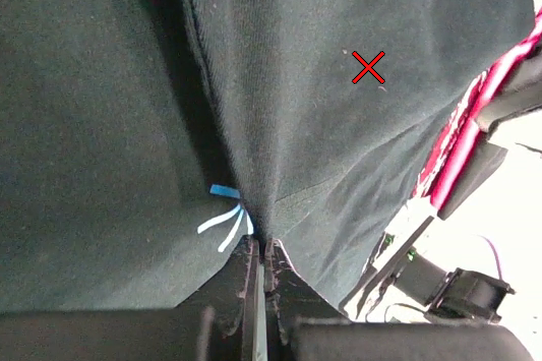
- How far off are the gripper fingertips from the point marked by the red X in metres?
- 0.088 meters
